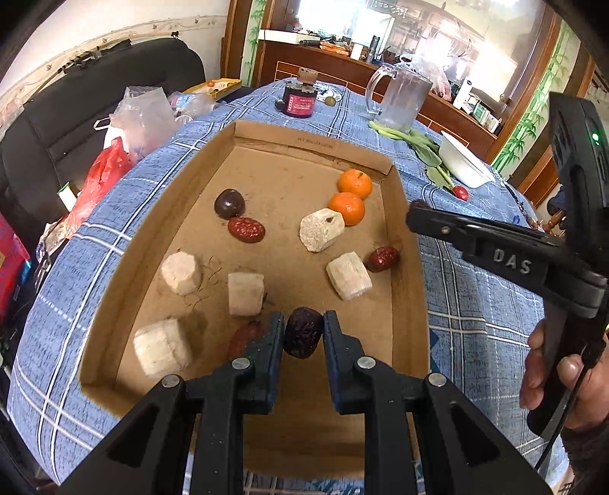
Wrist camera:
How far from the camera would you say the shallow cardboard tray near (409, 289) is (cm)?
The depth of the shallow cardboard tray near (409, 289) is 17.1 cm.
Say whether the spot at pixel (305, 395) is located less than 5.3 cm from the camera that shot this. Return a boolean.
False
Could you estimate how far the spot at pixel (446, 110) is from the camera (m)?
The distance from the camera to the spot at pixel (446, 110) is 0.691 m.
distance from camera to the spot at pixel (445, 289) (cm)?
From where the picture was taken, the spot at pixel (445, 289) is about 21.1 cm away.
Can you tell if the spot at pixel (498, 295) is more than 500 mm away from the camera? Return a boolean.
False
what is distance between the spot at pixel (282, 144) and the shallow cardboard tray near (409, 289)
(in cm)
From the spot at pixel (282, 144) to the shallow cardboard tray near (409, 289) it is 21.5 cm.
